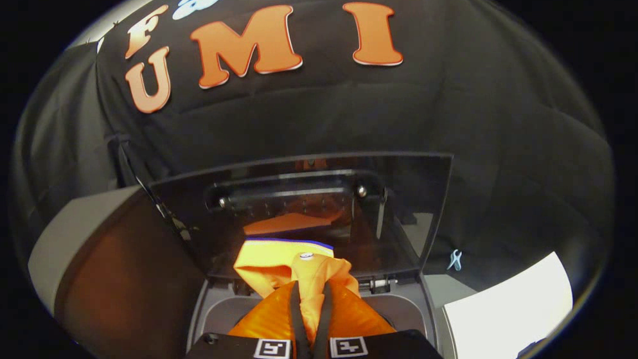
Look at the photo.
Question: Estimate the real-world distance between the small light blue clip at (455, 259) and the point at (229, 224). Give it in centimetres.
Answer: ~118.5 cm

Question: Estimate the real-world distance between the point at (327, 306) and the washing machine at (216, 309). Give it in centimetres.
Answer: ~28.6 cm

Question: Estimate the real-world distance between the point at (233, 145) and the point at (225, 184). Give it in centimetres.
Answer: ~59.5 cm

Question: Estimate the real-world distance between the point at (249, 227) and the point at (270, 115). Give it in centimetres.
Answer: ~53.9 cm

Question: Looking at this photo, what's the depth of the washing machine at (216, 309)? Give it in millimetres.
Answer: ~250 mm

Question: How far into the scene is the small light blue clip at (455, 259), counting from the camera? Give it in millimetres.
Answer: ~908 mm

